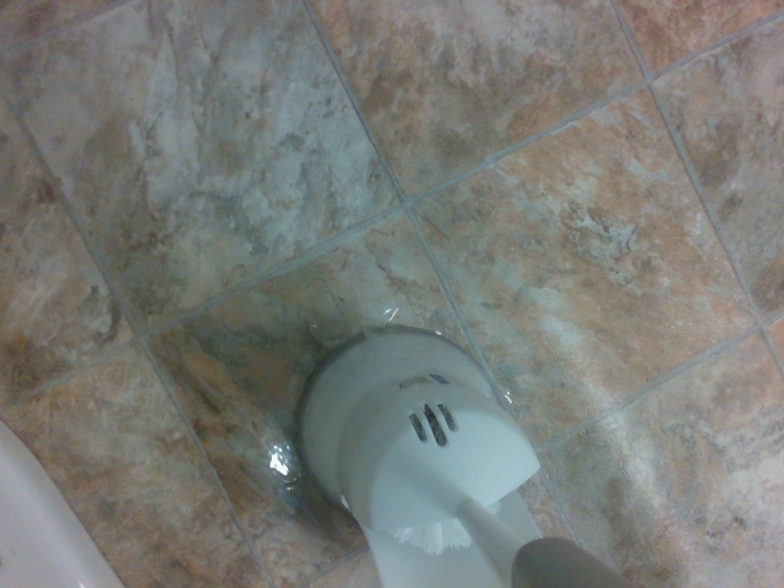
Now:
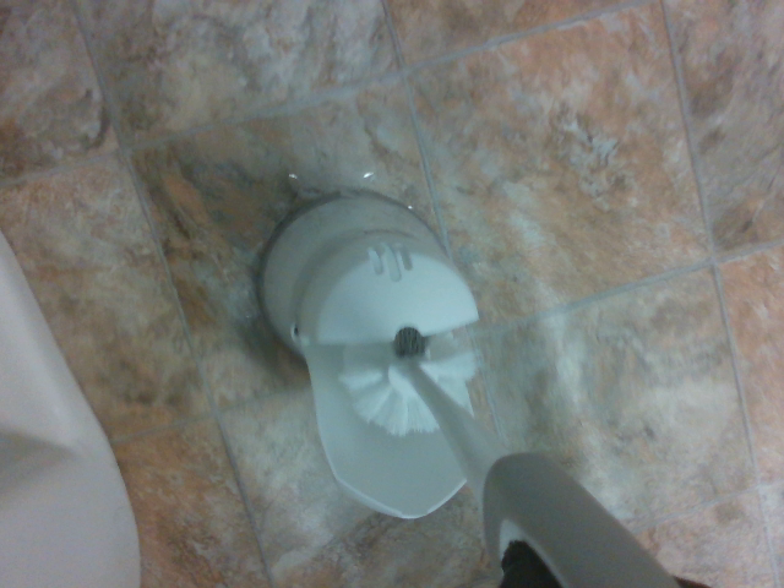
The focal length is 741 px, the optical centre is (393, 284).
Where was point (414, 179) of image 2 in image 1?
[438, 305]
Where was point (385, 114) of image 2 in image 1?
[395, 247]
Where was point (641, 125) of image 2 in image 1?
[655, 206]
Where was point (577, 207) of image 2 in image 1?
[609, 299]
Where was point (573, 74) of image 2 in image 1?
[576, 172]
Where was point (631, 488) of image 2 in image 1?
[732, 583]
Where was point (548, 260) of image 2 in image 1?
[591, 359]
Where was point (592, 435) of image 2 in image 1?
[679, 535]
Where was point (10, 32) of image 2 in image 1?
[7, 245]
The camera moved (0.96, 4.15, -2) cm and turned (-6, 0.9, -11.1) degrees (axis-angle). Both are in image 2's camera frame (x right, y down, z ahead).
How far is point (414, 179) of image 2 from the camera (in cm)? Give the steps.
In image 1: (438, 305)
Lens distortion: small
With the camera's turn undone = (438, 305) rotated by (6, -0.9, 11.1) degrees = (429, 235)
Shift in y = 235 - 179 = 56 px
Pixels from centre = 235 - 284 = -49 px
Depth = (focal length * move down - pixels from centre * move ahead) / shift = (741 * 4.15 - (-49) * (-2)) / 56 = (3075.15 - 98) / 56 = 2977.15 / 56 = 53.2 cm
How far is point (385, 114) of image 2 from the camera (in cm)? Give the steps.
In image 1: (395, 247)
Lens distortion: small
With the camera's turn undone = (395, 247) rotated by (6, -0.9, 11.1) degrees = (398, 169)
Shift in y = 169 - 114 = 55 px
Pixels from centre = 169 - 284 = -115 px
Depth = (focal length * move down - pixels from centre * move ahead) / shift = (741 * 4.15 - (-115) * (-2)) / 55 = (3075.15 - 230) / 55 = 2845.15 / 55 = 51.7 cm
